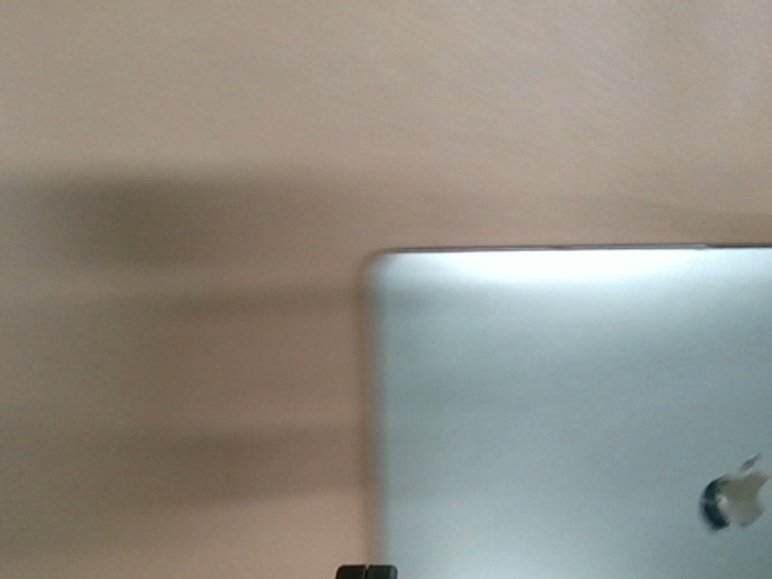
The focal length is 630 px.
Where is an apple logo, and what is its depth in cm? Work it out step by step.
Location: (729, 499)
Endpoints: (703, 519), (766, 481)
Apparent size = sqrt((766 - 703)^2 + (519 - 481)^2) = 74 px
Physical size ≈ 3.3 cm
Distance = focal length * physical size / apparent size = 630 * 3.3 / 74 = 28.1 cm
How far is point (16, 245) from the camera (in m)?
0.209
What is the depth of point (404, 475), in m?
0.260
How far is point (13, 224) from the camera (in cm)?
20.7
